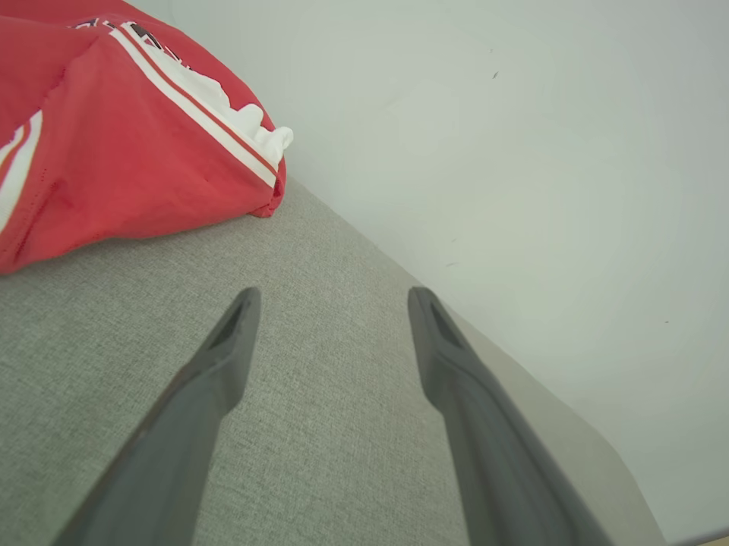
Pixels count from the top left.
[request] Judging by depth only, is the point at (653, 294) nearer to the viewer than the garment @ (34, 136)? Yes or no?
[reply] no
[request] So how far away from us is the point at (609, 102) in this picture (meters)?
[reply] 0.554
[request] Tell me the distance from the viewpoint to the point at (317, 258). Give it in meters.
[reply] 0.336
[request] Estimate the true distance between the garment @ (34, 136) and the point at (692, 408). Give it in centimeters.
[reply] 116.9
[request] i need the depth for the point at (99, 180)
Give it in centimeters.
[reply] 16.7
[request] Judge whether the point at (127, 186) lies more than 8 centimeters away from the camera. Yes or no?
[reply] yes
